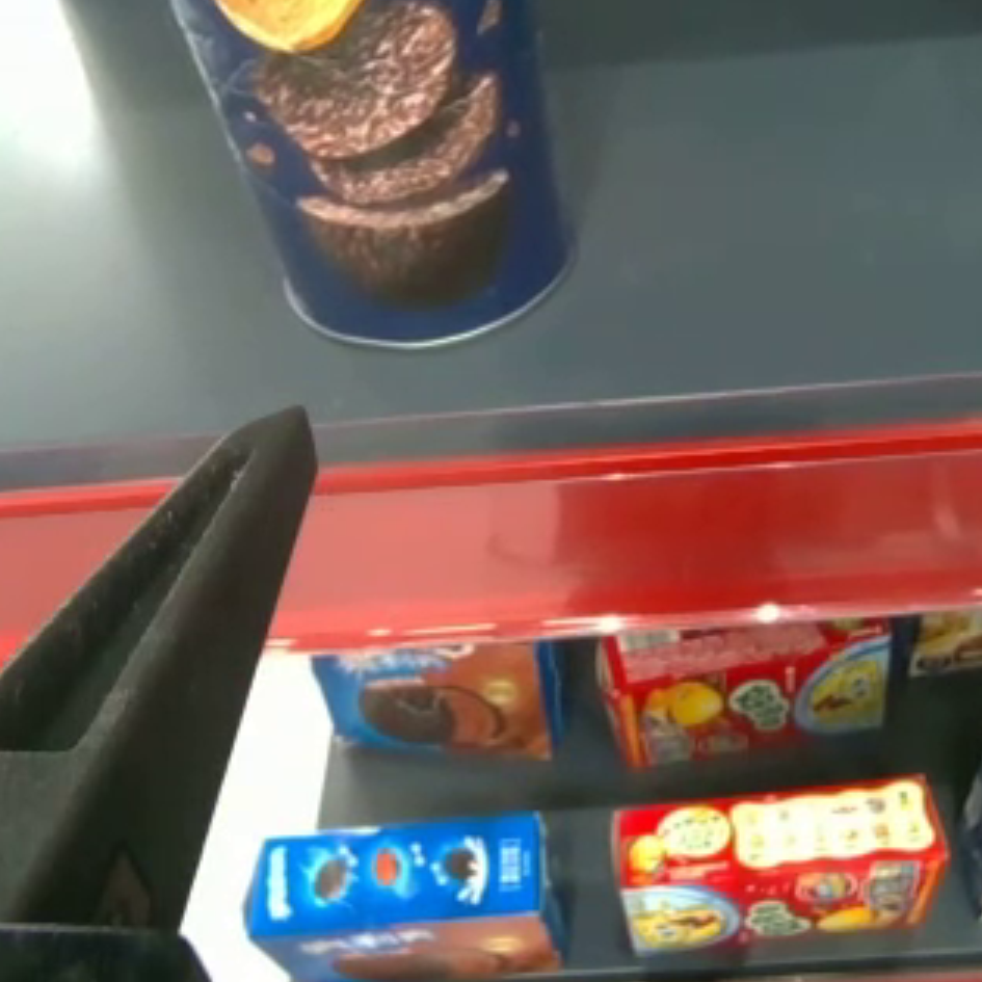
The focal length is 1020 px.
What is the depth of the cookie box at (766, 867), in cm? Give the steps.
Real span: about 14.7 cm
Endpoints: (621, 884), (946, 847)
Span in pixels = sqrt((946 - 621)^2 + (884 - 847)^2) = 327 px
Distance from the camera = focal length * real span / span in pixels = 1020 * 14.7 / 327 = 45.9 cm
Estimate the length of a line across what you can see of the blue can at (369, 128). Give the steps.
Real span: about 5.9 cm
Endpoints: (235, 150), (540, 101)
Span in pixels = sqrt((540 - 235)^2 + (150 - 101)^2) = 309 px
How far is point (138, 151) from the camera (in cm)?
27.8
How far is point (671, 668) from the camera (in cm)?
51.8
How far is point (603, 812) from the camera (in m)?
0.556
